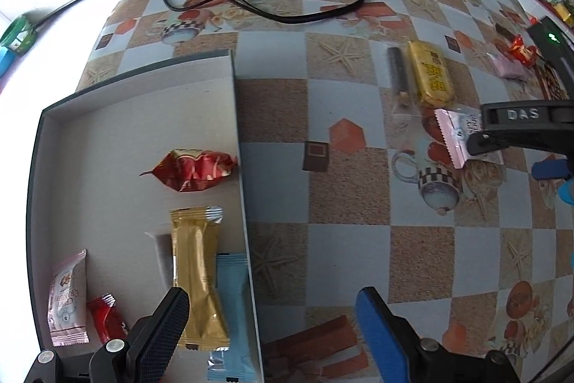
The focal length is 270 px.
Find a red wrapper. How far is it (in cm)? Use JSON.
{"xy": [183, 169], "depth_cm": 17.8}
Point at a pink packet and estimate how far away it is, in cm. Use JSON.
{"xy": [456, 127], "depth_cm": 19.6}
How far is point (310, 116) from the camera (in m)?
0.22
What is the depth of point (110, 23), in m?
0.24
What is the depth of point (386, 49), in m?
0.22
